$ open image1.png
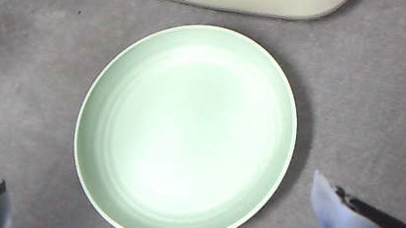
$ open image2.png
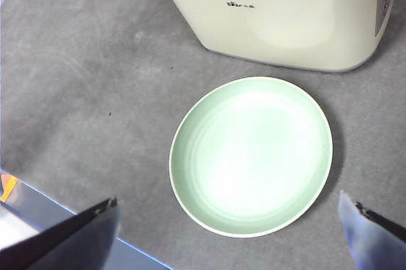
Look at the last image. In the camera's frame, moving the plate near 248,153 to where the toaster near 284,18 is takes 3 cm right, 14 cm up and 7 cm back.
